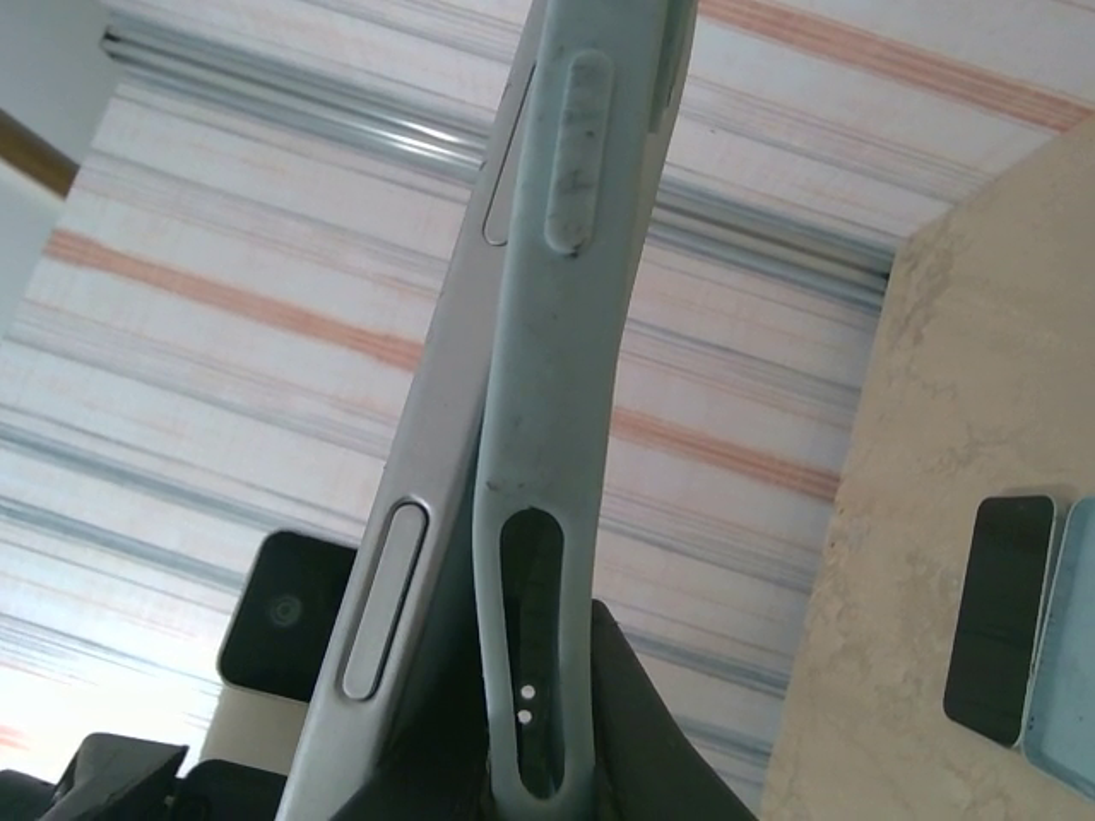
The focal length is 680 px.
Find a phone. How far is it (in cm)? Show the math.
Position in the image: (1010, 568)
Opposite edges: (979, 732), (1022, 497)
Apparent size = √((1022 - 979)² + (732 - 497)²) = 239 px
Real size ≈ 14.4 cm
Depth = focal length × real size / apparent size = 680 × 14.4 / 239 = 41.0 cm
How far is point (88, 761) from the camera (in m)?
0.159
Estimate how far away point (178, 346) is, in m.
0.767
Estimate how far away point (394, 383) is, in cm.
76.9
